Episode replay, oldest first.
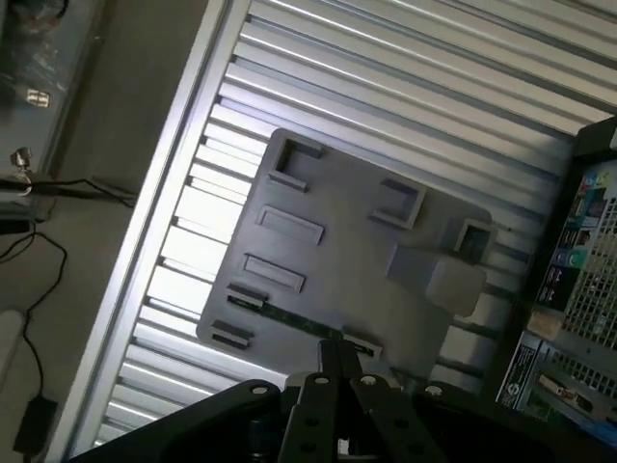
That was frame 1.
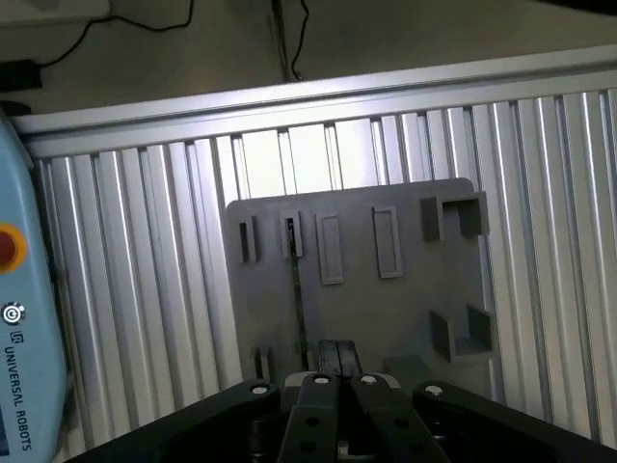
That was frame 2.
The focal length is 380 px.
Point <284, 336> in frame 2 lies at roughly 31.7 cm from the camera.
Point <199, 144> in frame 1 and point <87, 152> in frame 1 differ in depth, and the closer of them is point <199, 144> in frame 1.
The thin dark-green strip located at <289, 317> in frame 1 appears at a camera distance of 33.9 cm.
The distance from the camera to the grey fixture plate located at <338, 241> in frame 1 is 34.5 cm.
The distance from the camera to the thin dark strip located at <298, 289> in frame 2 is 31.4 cm.
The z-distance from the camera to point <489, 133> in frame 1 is 35.2 cm.
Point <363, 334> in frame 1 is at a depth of 34.9 cm.
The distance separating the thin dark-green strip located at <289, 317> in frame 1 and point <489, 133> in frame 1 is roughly 25.1 cm.
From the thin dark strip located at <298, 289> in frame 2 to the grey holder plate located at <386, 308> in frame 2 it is 7.5 cm.
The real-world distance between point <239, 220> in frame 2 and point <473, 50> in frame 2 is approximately 113.1 cm.
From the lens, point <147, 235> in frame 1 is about 35.8 cm away.
